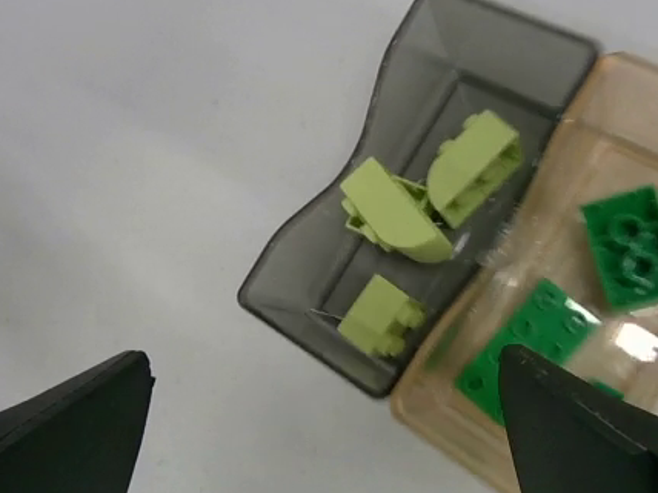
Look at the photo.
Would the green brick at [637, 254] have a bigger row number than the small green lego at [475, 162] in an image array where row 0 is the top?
yes
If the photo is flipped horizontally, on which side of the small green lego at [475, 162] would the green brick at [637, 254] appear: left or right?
left
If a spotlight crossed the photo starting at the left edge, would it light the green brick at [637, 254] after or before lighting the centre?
after
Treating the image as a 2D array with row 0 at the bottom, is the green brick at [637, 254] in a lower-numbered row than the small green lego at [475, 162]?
yes
